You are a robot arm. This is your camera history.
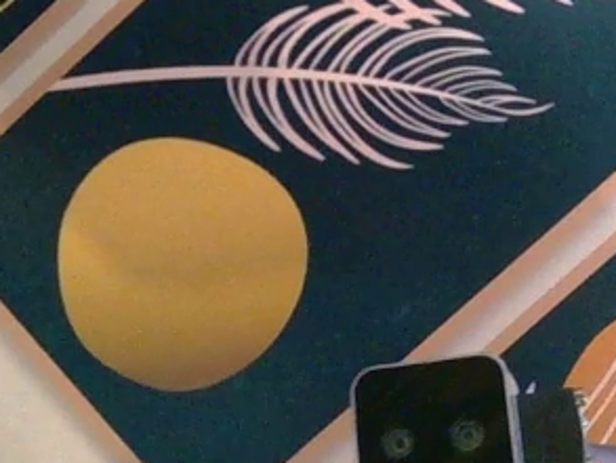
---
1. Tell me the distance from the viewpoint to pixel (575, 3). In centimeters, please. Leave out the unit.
56.7
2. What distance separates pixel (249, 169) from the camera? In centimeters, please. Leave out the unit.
59.1
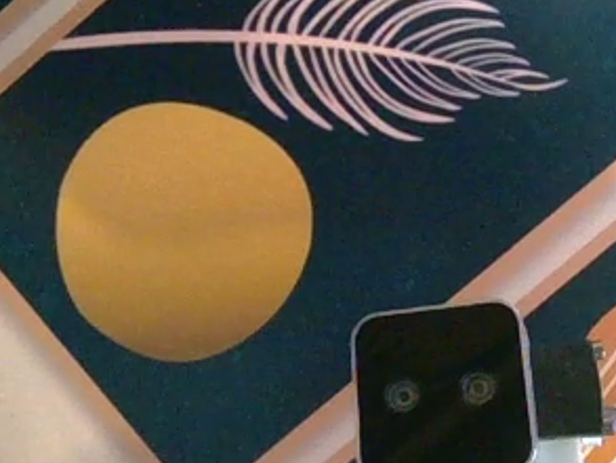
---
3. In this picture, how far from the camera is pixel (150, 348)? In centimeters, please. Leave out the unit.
58.2
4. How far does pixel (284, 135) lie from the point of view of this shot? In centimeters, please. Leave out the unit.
57.7
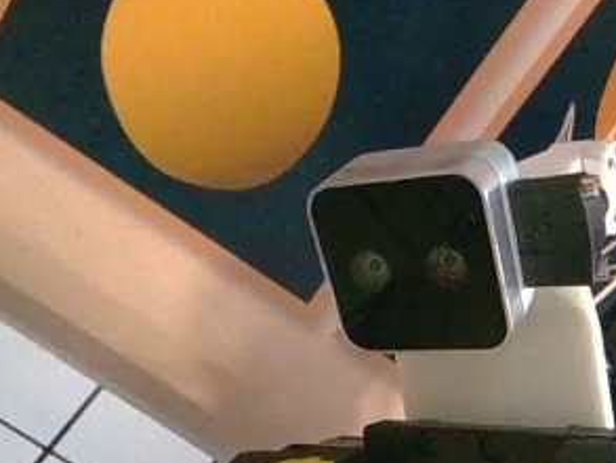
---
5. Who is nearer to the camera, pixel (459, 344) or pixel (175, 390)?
pixel (459, 344)
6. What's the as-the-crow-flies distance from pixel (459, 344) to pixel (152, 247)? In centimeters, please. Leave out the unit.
51.5
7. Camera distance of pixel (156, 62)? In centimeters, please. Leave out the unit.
63.6
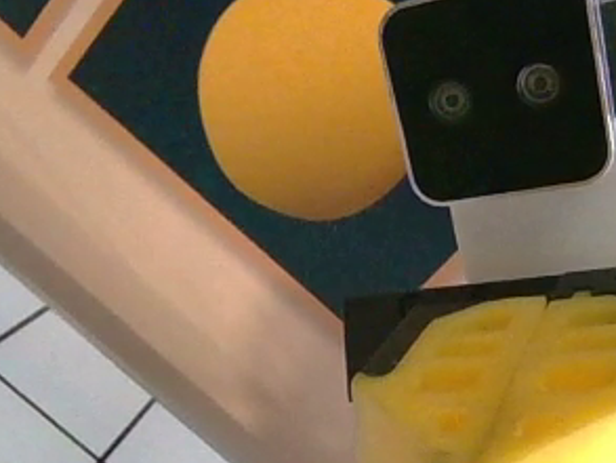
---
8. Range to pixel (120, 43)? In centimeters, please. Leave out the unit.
64.4
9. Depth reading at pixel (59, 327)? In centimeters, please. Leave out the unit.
59.9
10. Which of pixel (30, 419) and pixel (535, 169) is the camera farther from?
pixel (30, 419)
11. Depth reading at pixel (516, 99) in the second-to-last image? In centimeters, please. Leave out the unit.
61.1
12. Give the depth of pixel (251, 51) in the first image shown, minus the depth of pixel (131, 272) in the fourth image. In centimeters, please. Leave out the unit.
-9.1
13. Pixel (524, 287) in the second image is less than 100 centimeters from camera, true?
yes
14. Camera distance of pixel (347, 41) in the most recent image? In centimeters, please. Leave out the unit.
61.1
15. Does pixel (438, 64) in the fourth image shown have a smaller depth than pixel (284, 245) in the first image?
yes
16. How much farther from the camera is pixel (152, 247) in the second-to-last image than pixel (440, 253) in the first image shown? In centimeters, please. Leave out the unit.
10.2
